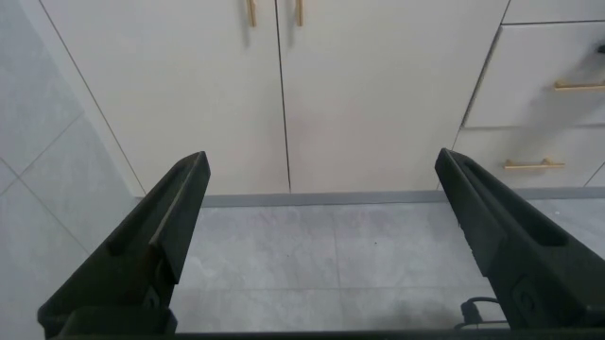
[request] At what distance from the camera does the floor @ (313,255) appear?
[reply] about 889 millimetres
[request] How far is the cabinet doors @ (378,85) from where the picture was taken?
[reply] about 664 millimetres
[request] what is distance of the surface at (225,168) to the camera
[reply] about 825 millimetres
[request] Quick one: depth of the surface at (265,39)?
[reply] about 591 millimetres
[request] Who's farther from the camera here, the surface at (470,25) or the surface at (449,279)?
[reply] the surface at (449,279)
[request] Tell me: the surface at (230,42) or the surface at (435,284), which is nearer the camera?
[reply] the surface at (230,42)
